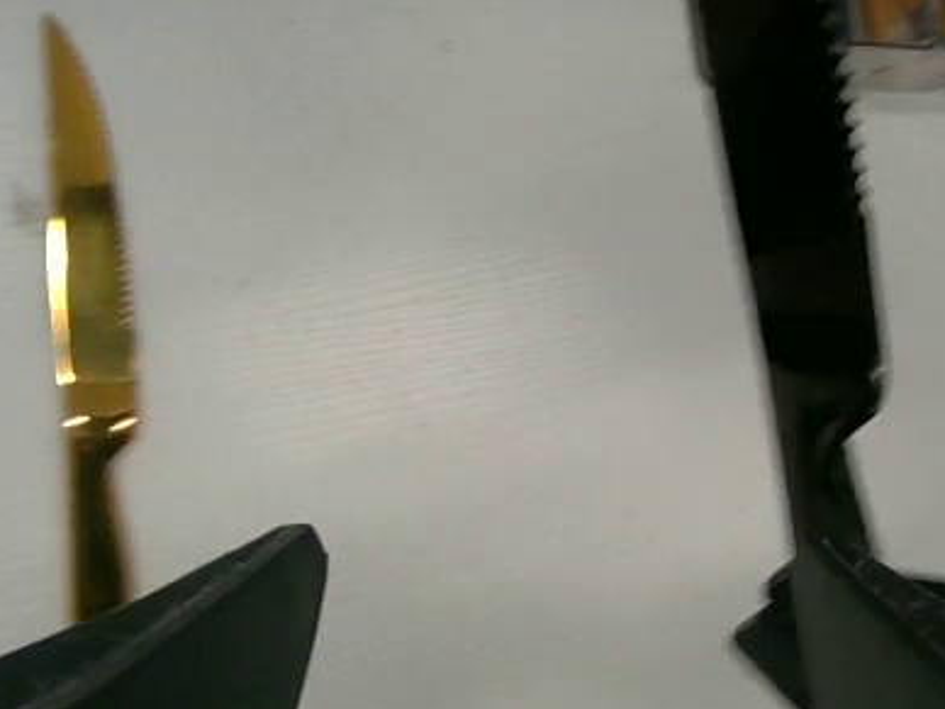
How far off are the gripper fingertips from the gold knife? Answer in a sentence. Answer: The gold knife sits 18.7 centimeters from the gripper's fingertips.
